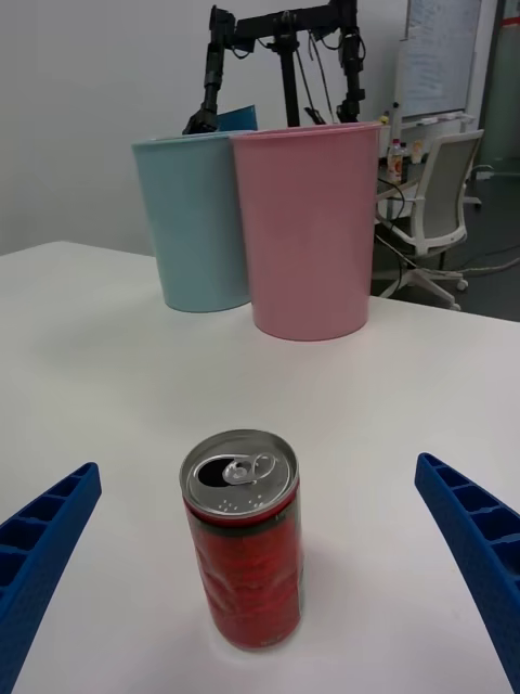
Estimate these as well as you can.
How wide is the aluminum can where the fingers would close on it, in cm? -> Approx. 4.9 cm
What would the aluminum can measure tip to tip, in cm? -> Approx. 11.0 cm
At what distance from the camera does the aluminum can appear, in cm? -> Approx. 17.0 cm
